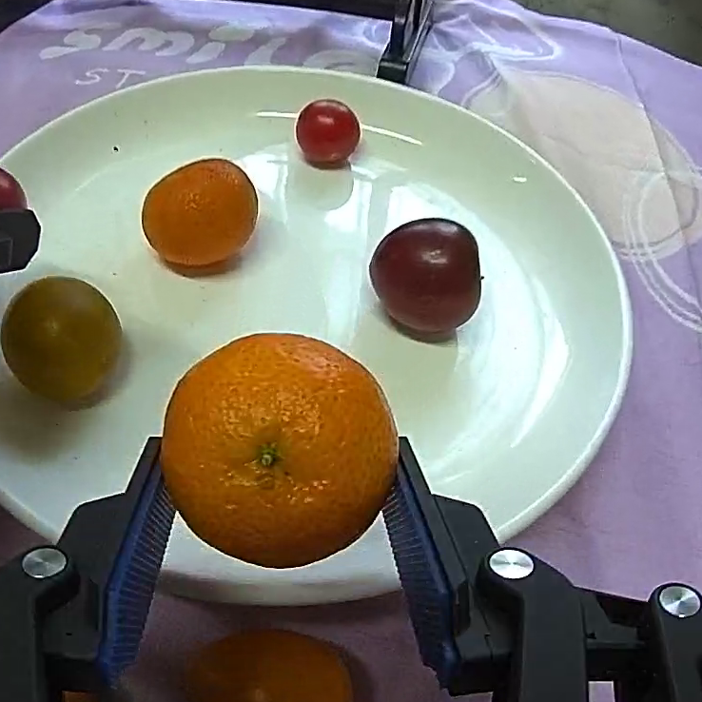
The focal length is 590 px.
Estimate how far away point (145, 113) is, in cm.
27.6
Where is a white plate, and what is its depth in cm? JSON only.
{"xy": [506, 410], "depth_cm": 18.1}
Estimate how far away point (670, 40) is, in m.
0.768
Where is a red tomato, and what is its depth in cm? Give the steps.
Location: (326, 126)
Edge pixels: (296, 132), (360, 132)
Apparent span = 360 − 296 = 64 px
True span ≈ 3.0 cm
Distance = focal length × true span / apparent span = 590 × 3.0 / 64 = 27.7 cm
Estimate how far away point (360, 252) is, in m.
0.234
